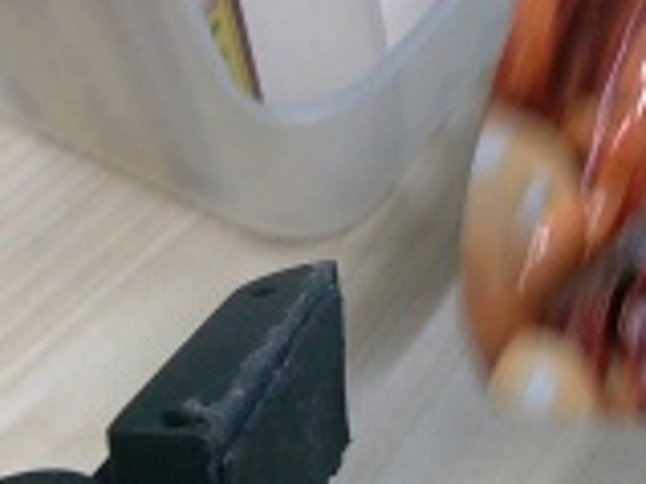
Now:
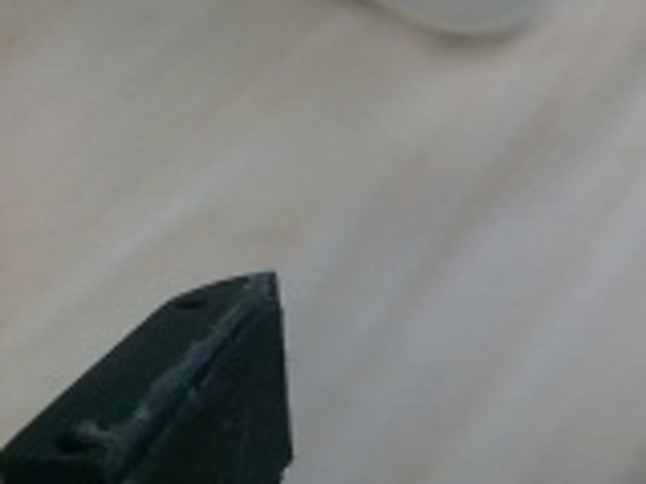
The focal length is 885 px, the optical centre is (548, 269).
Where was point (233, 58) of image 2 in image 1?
[70, 262]
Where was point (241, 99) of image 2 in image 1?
[76, 302]
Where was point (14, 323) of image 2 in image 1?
out of view
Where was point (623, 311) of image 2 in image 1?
out of view
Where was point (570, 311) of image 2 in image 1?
out of view
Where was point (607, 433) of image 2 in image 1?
out of view
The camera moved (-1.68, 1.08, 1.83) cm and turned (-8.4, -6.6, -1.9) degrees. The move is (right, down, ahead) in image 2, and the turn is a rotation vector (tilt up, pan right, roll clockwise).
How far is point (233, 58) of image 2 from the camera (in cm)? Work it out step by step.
Same point in image 1: (70, 262)
Lens distortion: small
Without the rotation = (70, 262) rotated by (8.4, 6.6, 1.9) degrees = (192, 121)
Shift in y = 121 − 58 = 63 px
Pixels from centre = 121 − 269 = -148 px
Depth = (focal length × move down − pixels from centre × move ahead) ÷ shift = (885 × 1.08 − (-148) × 1.83) ÷ 63 = (955.8 − (-270.84)) ÷ 63 = 1226.64 ÷ 63 = 19.5 cm
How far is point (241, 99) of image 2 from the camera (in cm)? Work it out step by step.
Same point in image 1: (76, 302)
Lens distortion: small
Without the rotation = (76, 302) rotated by (8.4, 6.6, 1.9) degrees = (199, 160)
Shift in y = 160 − 99 = 61 px
Pixels from centre = 160 − 269 = -109 px
Depth = (focal length × move down − pixels from centre × move ahead) ÷ shift = (885 × 1.08 − (-109) × 1.83) ÷ 61 = (955.8 − (-199.47)) ÷ 61 = 1155.27 ÷ 61 = 18.9 cm
